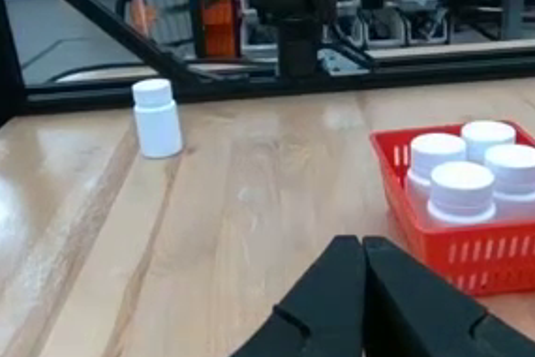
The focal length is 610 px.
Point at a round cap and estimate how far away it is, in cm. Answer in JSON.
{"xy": [513, 160], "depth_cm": 36.6}
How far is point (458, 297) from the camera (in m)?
0.078
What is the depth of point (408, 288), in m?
0.081
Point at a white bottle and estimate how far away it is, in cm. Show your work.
Location: (158, 132)
Endpoints: (150, 79), (163, 157)
Span in pixels = sqrt((163 - 150)^2 + (157 - 79)^2) = 79 px
True span: about 7.7 cm
Distance from the camera = focal length * true span / span in pixels = 610 * 7.7 / 79 = 59.5 cm
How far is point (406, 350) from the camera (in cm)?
7.4
